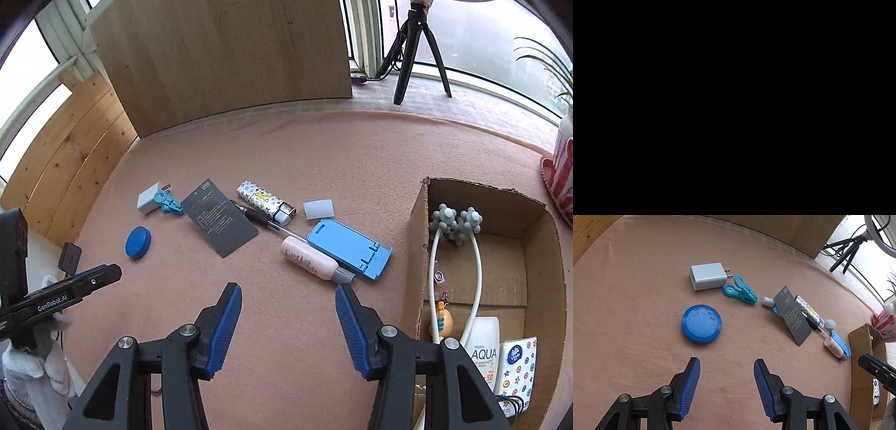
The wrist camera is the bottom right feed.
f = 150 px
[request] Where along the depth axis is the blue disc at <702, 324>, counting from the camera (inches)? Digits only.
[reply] 6.9
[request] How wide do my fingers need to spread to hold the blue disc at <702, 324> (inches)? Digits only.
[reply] 2.0
